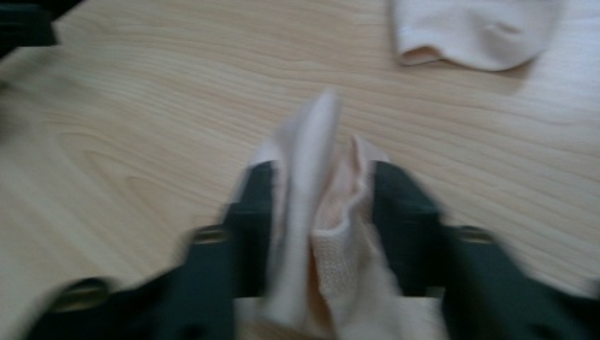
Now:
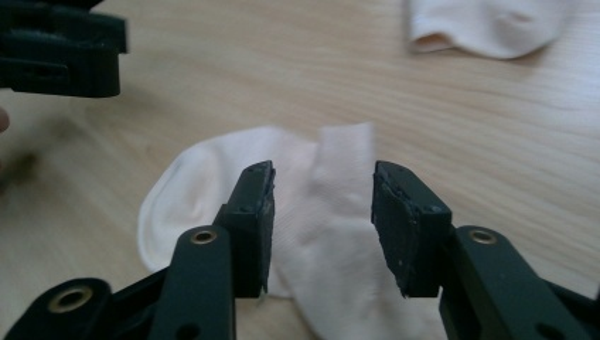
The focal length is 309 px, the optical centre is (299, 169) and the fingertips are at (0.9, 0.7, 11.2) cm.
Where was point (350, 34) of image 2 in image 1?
[335, 46]
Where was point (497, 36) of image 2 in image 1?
[485, 47]
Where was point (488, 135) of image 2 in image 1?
[483, 154]
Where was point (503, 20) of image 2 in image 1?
[490, 31]
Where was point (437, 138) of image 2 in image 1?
[432, 159]
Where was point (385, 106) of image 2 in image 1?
[376, 125]
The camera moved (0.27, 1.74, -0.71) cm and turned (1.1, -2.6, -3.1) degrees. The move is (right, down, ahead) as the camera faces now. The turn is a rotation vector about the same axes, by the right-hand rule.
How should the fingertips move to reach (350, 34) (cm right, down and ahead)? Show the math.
In image 1: (335, 46)
Lens distortion: small
Corrected for the turn = (335, 46) rotated by (-1.1, 2.6, 3.1) degrees = (355, 55)
Shift in y = 55 - 34 = 21 px
Pixels from centre = 55 - 169 = -114 px
Depth = (focal length × move down - pixels from centre × move ahead) / shift = (309 × 1.74 - (-114) × (-0.71)) / 21 = (537.66 - 80.94) / 21 = 456.72 / 21 = 21.7 cm
Right of the camera = (x - centre x) × depth / focal length = (350 - 299) × 21.7 / 309 = 3.6 cm
Down from the camera = (y - centre y) × depth / focal length = (34 - 169) × 21.7 / 309 = -9.5 cm
Offset = (right, down, depth) - fingertips = (3.6, -9.5, 21.7) - (0.9, 0.7, 11.2) = (2.7, -10.2, 10.5) cm
Between the fingers? no
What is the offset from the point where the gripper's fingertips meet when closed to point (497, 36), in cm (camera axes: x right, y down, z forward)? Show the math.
In image 1: (485, 47)
Lens distortion: small
Corrected for the turn = (485, 47) rotated by (-1.1, 2.6, 3.1) degrees = (510, 61)
Shift in y = 61 - 36 = 25 px
Pixels from centre = 61 - 169 = -108 px
Depth = (focal length × move down - pixels from centre × move ahead) / shift = (309 × 1.74 - (-108) × (-0.71)) / 25 = (537.66 - 76.68) / 25 = 460.98 / 25 = 18.4 cm
Right of the camera = (x - centre x) × depth / focal length = (497 - 299) × 18.4 / 309 = 11.8 cm
Down from the camera = (y - centre y) × depth / focal length = (36 - 169) × 18.4 / 309 = -7.9 cm
Offset = (right, down, depth) - fingertips = (11.8, -7.9, 18.4) - (0.9, 0.7, 11.2) = (10.9, -8.6, 7.2) cm
Between the fingers? no
